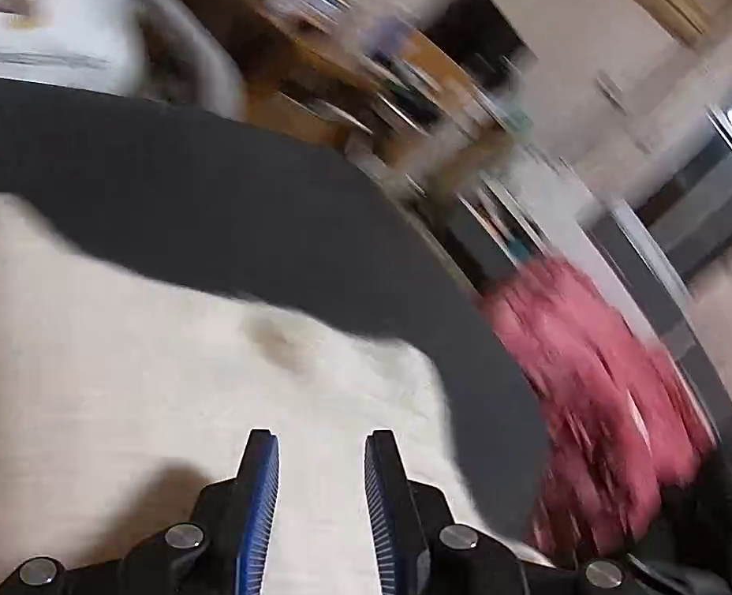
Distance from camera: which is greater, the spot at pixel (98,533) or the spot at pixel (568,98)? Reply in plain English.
Looks like the spot at pixel (568,98).
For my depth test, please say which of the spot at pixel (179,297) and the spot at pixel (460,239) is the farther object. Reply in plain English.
It's the spot at pixel (460,239).
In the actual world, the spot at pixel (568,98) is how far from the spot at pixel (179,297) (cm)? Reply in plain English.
approx 299.1 cm
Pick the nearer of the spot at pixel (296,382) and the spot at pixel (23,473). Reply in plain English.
The spot at pixel (23,473) is the nearer one.
